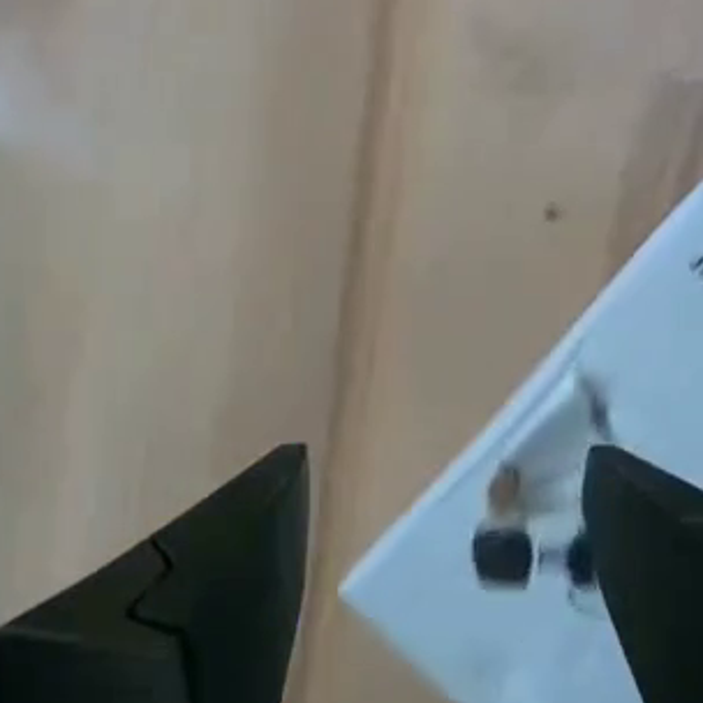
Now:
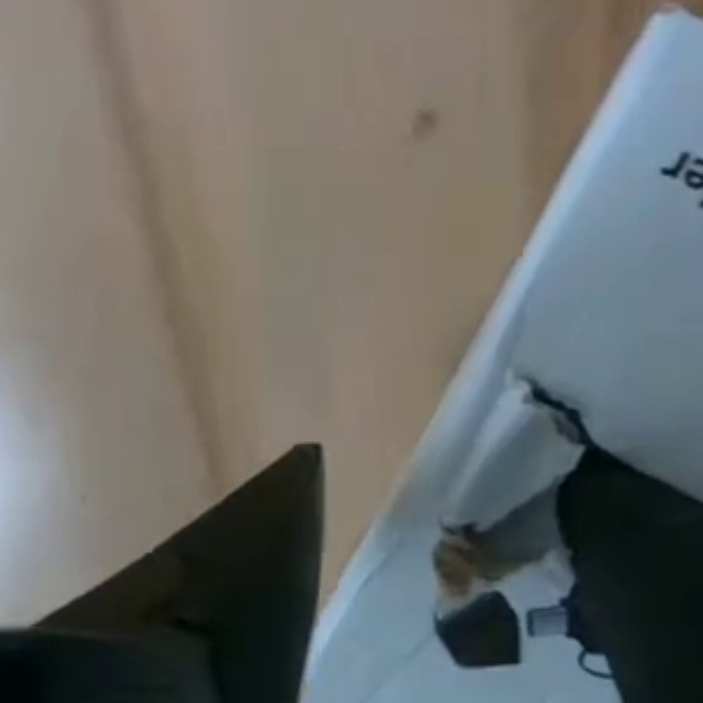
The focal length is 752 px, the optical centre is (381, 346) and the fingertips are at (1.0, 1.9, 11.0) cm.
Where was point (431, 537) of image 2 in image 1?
[490, 471]
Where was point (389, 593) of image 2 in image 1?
[446, 515]
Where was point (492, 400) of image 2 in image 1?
[557, 380]
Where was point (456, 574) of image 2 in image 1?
[501, 502]
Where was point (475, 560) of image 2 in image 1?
[516, 496]
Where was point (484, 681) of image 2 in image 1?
[496, 600]
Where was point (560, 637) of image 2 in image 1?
[559, 575]
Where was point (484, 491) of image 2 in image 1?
[534, 445]
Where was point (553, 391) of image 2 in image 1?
[594, 386]
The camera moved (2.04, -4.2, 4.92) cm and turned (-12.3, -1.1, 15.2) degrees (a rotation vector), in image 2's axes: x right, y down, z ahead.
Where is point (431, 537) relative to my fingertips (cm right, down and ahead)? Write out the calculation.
Same point in image 1: (490, 471)
Lens distortion: small
Corrected for the turn = (490, 471) rotated by (12.3, 1.1, -15.2) degrees = (511, 276)
Parallax in y = 276 - 537 = -261 px
Pixels from centre = 276 - 346 = -70 px
Depth = (focal length * move down - pixels from centre * move ahead) / parallax = (752 * (-4.2) - (-70) * 4.92) / (-261) = (-3158.4 - (-344.4)) / (-261) = -2814 / (-261) = 10.8 cm
Right of the camera = (x - centre x) * depth / focal length = (431 - 381) * 10.8 / 752 = 0.7 cm
Down from the camera = (y - centre y) * depth / focal length = (537 - 346) * 10.8 / 752 = 2.7 cm
From the fingertips = (right, down, depth) - fingertips = (0.7, 2.7, 10.8) - (1.0, 1.9, 11.0) = (-0.3, 0.8, -0.2) cm
Between the fingers? yes
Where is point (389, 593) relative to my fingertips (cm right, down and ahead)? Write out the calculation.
Same point in image 1: (446, 515)
Lens distortion: small
Corrected for the turn = (446, 515) rotated by (12.3, 1.1, -15.2) degrees = (479, 329)
Parallax in y = 329 - 593 = -264 px
Pixels from centre = 329 - 346 = -17 px
Depth = (focal length * move down - pixels from centre * move ahead) / parallax = (752 * (-4.2) - (-17) * 4.92) / (-264) = (-3158.4 - (-83.64)) / (-264) = -3074.76 / (-264) = 11.6 cm
Right of the camera = (x - centre x) * depth / focal length = (389 - 381) * 11.6 / 752 = 0.1 cm
Down from the camera = (y - centre y) * depth / focal length = (593 - 346) * 11.6 / 752 = 3.8 cm
From the fingertips = (right, down, depth) - fingertips = (0.1, 3.8, 11.6) - (1.0, 1.9, 11.0) = (-0.9, 1.9, 0.6) cm
Between the fingers? no
